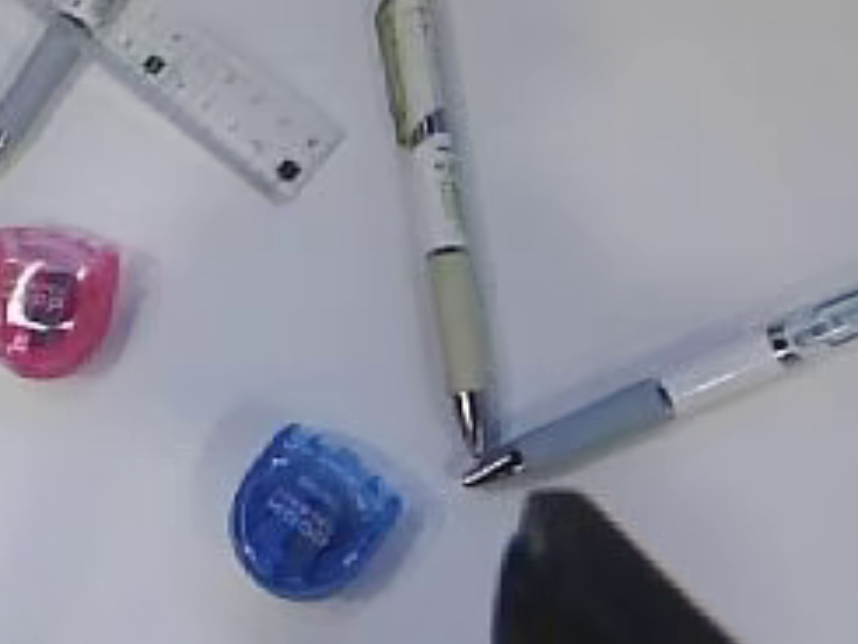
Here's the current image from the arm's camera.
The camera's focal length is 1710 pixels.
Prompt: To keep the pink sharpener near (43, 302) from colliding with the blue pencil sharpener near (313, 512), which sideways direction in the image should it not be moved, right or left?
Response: right

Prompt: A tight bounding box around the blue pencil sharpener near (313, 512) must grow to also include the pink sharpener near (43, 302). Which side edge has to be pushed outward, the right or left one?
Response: left

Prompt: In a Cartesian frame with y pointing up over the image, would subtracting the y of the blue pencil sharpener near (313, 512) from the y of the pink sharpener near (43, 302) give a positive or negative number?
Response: positive

